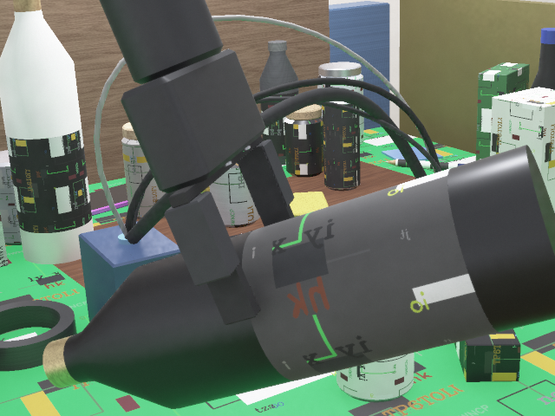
**whats closer to the camera the jar located at column 304, row 142 or the point at column 254, row 218**
point at column 254, row 218

**How far from the camera would you say the bottle located at column 44, row 139 is (centimetres)? Digits only.**
99.5

**Determine the distance from the jar located at column 304, row 142 to the can located at column 341, row 148. Answer in centimetres. Digits only.**
9.0

**Quick one: the point at column 473, row 283 nearer the lens than the can located at column 341, row 148? Reply YES or NO.**
YES.

**Please compute the straight-line distance between the bottle located at column 44, row 139 and the point at column 473, row 283. Answer in centimetres. Digits only.**
69.5

**Depth to the point at column 108, row 126, please. Answer in centimetres. Digits only.**
153.5

**Tell me if the point at column 342, row 135 is farther away than the point at column 65, row 215. Reply YES or NO.**
YES.

